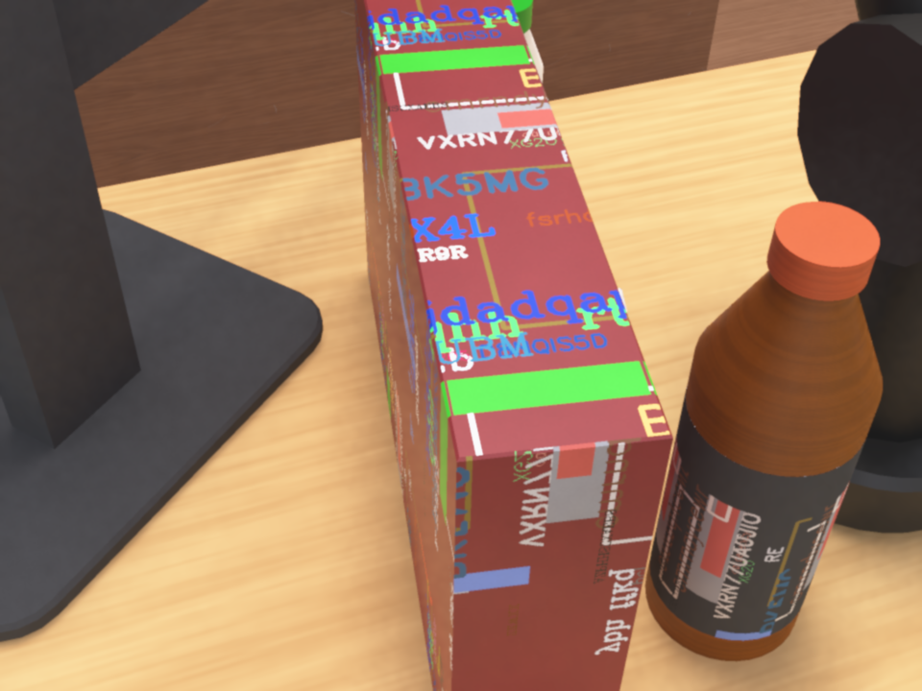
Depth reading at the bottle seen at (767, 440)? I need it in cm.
37.8 cm.
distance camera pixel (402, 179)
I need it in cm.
37.9 cm.
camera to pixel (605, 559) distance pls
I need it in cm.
33.9 cm.
